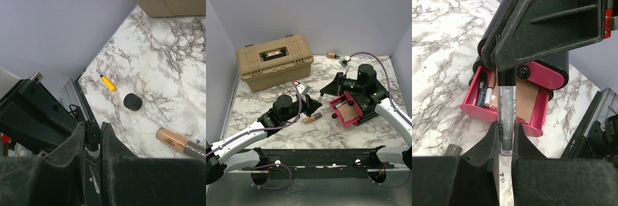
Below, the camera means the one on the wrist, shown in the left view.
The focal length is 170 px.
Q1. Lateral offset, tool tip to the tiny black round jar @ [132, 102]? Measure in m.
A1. right: 0.086 m

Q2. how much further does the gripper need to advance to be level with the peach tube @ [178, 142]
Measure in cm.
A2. 8.4 cm

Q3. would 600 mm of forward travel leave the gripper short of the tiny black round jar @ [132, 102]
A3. no

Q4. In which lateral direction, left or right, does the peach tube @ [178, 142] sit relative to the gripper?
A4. right

